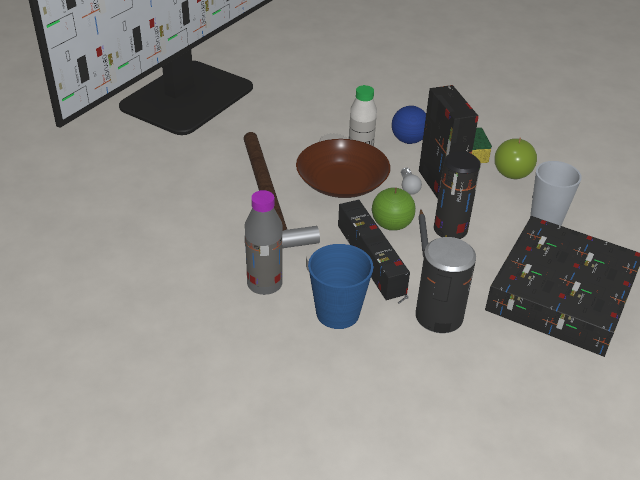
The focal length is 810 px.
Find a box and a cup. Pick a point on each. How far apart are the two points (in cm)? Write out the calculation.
Box: pixel (564, 284), depth ≈ 110.3 cm
Cup: pixel (339, 272), depth ≈ 111.2 cm
Gap in the image plane ≈ 30.7 cm
Depth gap = 111.2 - 110.3 = 0.9 cm
Straight-line distance = √(gap in the image plane² + depth gap²) = √(30.7² + 0.9²) = 30.7 cm
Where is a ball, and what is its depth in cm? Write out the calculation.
Location: (409, 124)
Opposite edges: (405, 142), (410, 106)
Span in the image = √((410 - 405)² + (142 - 106)²) = 36 px
Actual span ≈ 6.2 cm
Depth = focal length × actual span / span in the image = 810 × 6.2 / 36 = 139.5 cm
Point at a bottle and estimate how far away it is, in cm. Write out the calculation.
Location: (363, 115)
Opposite edges: (361, 141), (365, 85)
Span in the image = √((365 - 361)² + (141 - 85)²) = 56 px
Actual span ≈ 9.5 cm
Depth = focal length × actual span / span in the image = 810 × 9.5 / 56 = 137.4 cm
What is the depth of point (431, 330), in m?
1.09
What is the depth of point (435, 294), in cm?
104.7
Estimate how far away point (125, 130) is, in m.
1.44
